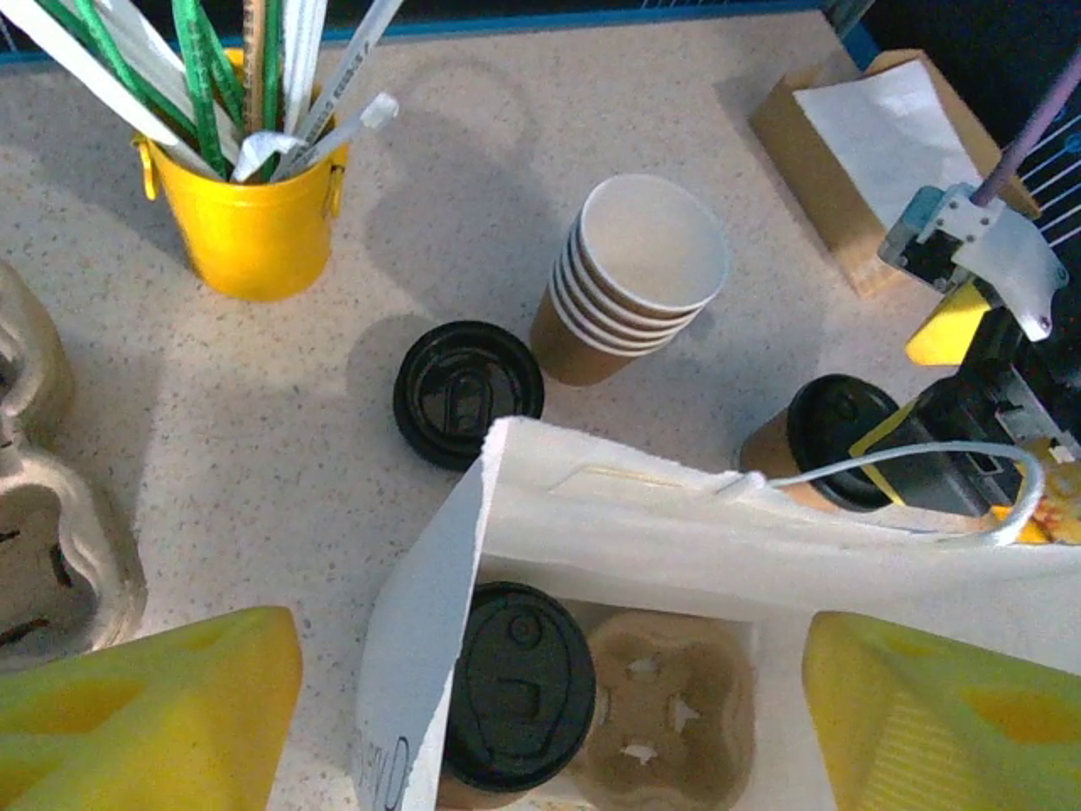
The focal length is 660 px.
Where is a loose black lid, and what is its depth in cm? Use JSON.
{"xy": [465, 392], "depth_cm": 41.5}
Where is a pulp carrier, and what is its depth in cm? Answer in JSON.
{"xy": [676, 727], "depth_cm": 39.0}
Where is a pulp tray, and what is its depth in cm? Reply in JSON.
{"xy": [43, 507], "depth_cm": 30.7}
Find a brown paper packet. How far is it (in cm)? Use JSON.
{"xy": [862, 152], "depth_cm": 61.1}
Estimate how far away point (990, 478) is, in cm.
28.9
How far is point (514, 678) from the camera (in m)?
0.29
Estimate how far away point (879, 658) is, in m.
0.07
